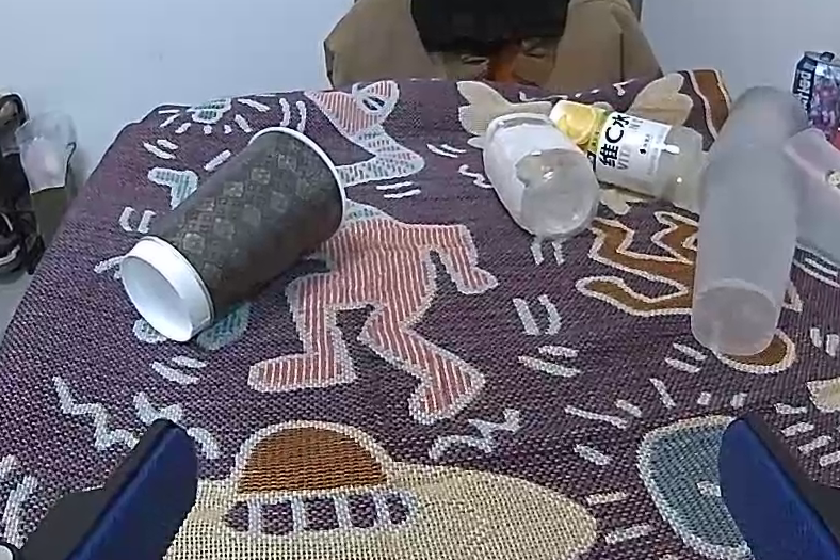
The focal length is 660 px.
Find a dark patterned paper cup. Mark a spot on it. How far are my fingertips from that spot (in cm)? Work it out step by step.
Where the fingertips would meet: pixel (453, 410), depth ≈ 13.1 cm
Dark patterned paper cup: pixel (243, 226), depth ≈ 36.1 cm
Ahead = object depth − fingertip depth = 36.1 − 13.1 = 23.0 cm
Right of the fingertips ≈ -12.0 cm
Down from the fingertips ≈ -4.2 cm
Straight-line distance = √(ahead² + right² + down²) = √(23.0² + (-12.0)² + (-4.2)²) = 26.3 cm
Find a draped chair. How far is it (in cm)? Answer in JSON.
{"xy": [499, 5], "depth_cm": 109.3}
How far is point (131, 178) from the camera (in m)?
0.504
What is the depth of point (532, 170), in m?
0.458
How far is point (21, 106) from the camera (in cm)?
159.1
